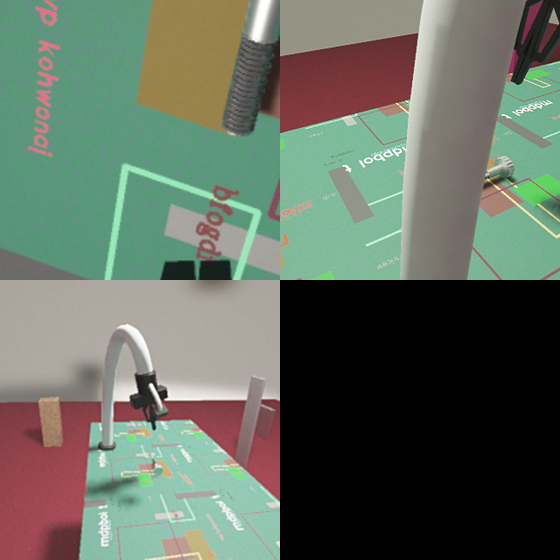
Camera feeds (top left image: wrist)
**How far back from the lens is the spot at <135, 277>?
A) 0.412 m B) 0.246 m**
A)

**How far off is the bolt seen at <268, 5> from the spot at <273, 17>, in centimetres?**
0.6 cm.

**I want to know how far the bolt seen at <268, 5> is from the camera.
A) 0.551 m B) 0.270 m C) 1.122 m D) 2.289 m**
B)

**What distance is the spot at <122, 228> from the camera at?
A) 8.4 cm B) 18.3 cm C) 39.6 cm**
C)

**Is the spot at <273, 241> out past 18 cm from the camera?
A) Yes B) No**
A)

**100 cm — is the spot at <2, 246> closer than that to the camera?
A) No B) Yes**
B)

